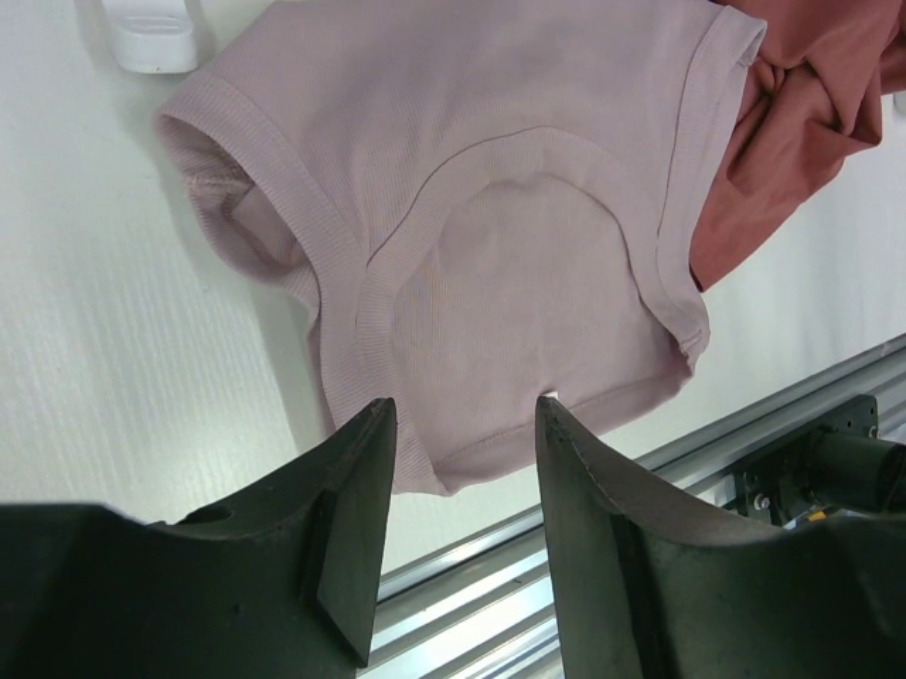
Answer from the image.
How far must the end effector move forward until its tips are level with the fabric seen at x=473, y=177, in centimetres?
Looks like 15.0 centimeters.
Is the fabric seen at x=473, y=177 on the gripper's line, within 1.6 centimeters? (Y/N)
N
